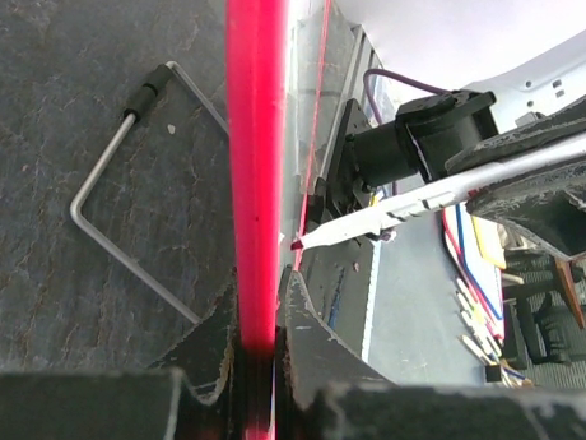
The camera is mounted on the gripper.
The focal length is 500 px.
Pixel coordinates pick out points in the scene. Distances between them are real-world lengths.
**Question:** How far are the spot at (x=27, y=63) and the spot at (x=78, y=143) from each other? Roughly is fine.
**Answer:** 45 mm

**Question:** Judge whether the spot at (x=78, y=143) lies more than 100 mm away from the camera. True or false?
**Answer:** True

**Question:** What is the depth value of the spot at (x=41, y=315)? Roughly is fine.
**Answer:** 212 mm

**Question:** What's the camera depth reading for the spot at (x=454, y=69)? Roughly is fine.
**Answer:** 803 mm

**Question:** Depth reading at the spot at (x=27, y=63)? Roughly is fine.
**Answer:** 239 mm

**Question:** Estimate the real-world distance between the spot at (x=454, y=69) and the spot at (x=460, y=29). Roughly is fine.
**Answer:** 68 mm

